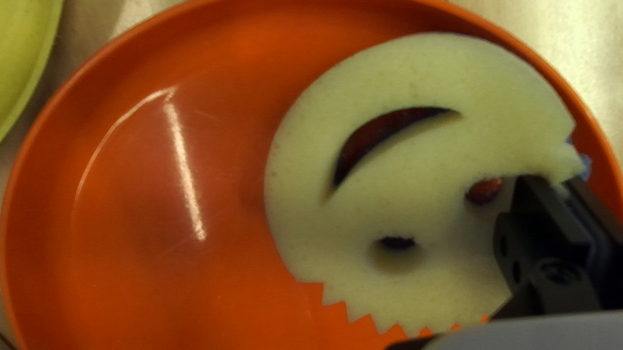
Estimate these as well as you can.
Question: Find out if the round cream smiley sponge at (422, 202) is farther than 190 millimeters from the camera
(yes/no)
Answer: no

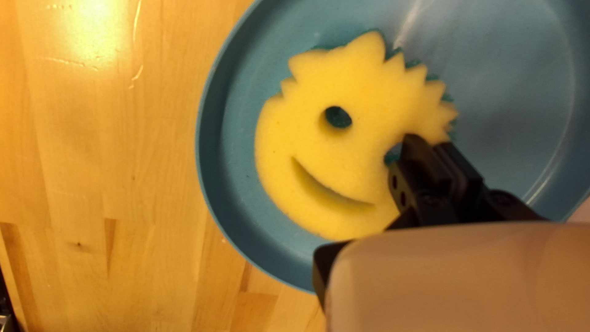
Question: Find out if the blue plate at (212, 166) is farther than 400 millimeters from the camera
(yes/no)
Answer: no

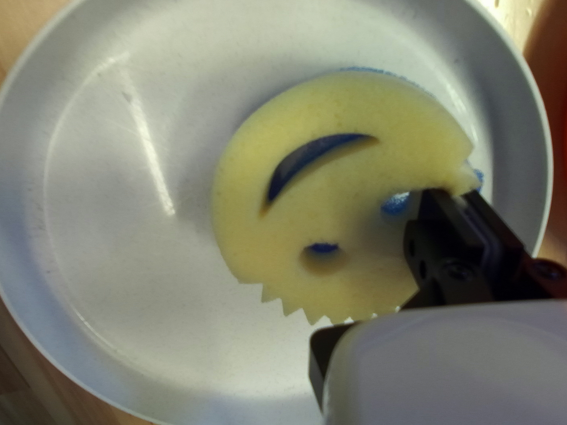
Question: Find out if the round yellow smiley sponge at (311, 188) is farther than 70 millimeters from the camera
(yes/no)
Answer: yes

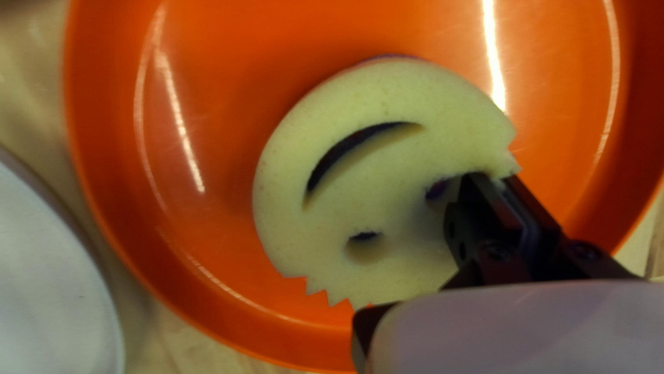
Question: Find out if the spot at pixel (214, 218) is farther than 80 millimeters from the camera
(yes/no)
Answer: yes

